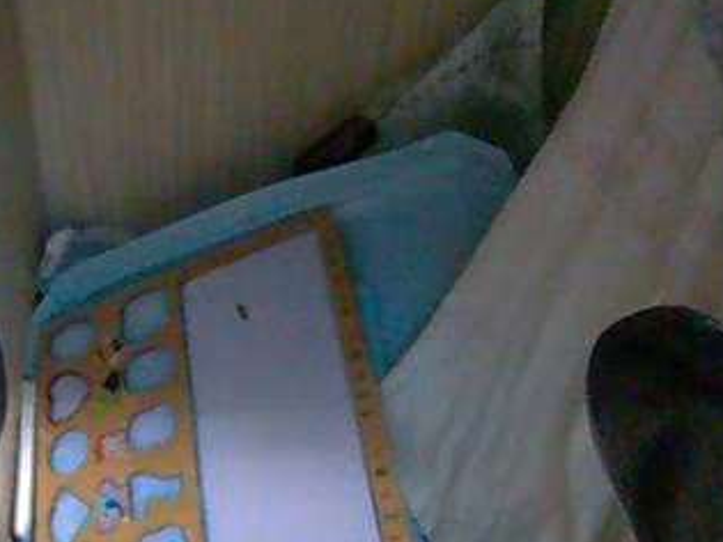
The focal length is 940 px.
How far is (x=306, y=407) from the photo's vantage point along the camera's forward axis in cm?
46.5

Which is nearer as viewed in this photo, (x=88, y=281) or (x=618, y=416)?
(x=618, y=416)

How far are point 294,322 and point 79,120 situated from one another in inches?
8.14

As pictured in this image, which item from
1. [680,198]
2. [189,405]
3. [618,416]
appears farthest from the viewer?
[189,405]

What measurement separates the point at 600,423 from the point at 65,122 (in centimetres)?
53.1

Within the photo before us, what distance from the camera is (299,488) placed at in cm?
44.2

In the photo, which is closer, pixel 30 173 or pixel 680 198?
pixel 680 198

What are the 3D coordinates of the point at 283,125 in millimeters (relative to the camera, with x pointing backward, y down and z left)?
(-606, -94, 51)

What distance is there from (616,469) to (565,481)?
1.017 ft

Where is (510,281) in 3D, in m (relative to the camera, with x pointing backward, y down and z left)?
(-0.438, 0.005, -0.067)

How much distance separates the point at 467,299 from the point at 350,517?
0.117 metres

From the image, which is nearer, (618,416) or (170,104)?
(618,416)

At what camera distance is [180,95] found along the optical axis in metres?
0.580

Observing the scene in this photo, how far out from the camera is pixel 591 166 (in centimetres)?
41.5

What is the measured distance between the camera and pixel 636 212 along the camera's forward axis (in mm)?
376

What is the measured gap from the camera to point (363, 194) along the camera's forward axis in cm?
55.1

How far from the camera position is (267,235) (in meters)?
0.536

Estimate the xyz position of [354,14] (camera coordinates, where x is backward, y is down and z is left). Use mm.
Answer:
(-564, -152, 5)

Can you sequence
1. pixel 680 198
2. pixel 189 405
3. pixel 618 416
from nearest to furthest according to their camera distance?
pixel 618 416 → pixel 680 198 → pixel 189 405

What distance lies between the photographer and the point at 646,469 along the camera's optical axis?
9.0cm

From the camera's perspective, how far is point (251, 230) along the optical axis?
54.8 centimetres

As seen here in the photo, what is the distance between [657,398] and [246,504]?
377 millimetres

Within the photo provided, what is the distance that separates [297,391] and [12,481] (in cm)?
16.0
